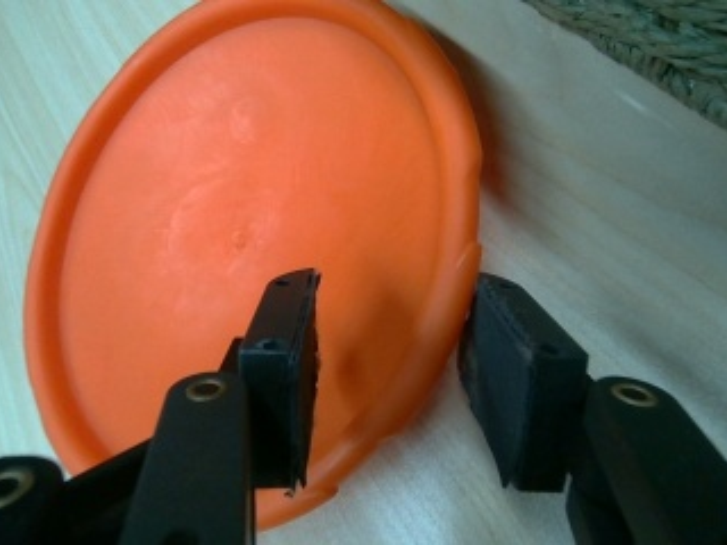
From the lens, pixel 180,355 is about 12.6 centimeters away.
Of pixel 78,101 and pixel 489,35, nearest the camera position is pixel 489,35.
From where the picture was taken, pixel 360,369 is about 9.8 centimeters away.
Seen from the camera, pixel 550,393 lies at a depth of 6.8 centimeters.
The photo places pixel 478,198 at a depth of 8.8 centimeters.
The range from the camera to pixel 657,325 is 10.0 centimeters.
